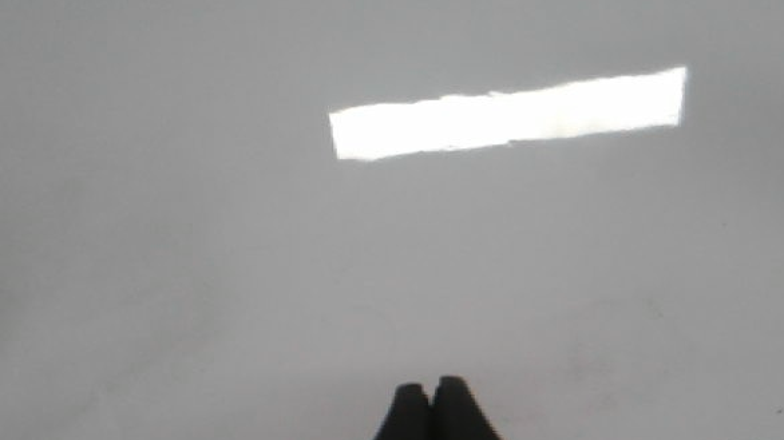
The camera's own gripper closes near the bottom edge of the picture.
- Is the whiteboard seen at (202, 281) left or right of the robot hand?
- left
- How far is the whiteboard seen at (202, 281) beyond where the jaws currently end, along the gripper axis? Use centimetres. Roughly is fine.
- 15 centimetres
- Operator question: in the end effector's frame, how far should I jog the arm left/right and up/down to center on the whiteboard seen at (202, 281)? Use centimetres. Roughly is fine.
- left: 9 centimetres; down: 3 centimetres
